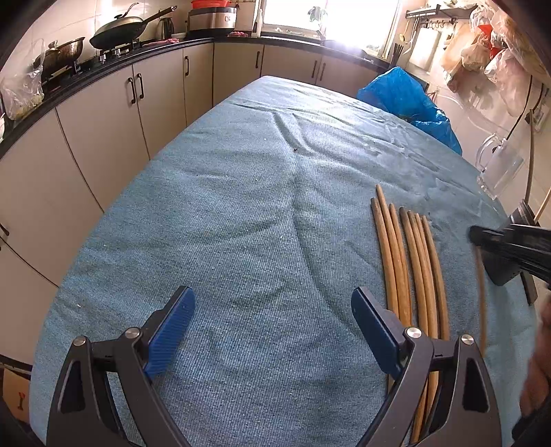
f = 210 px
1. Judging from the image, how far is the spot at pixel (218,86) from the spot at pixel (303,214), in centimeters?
156.7 cm.
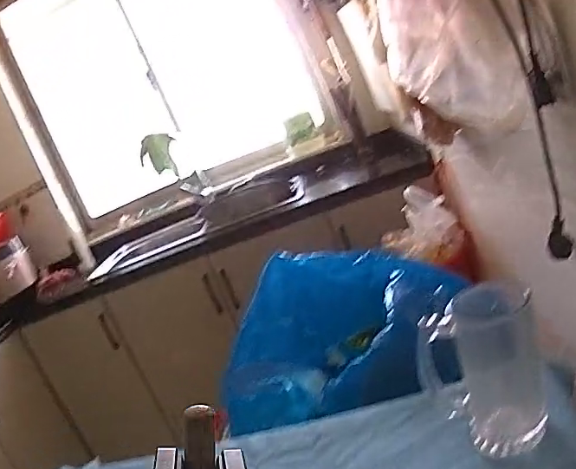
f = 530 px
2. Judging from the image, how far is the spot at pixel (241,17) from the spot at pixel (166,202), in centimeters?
83.1 cm.
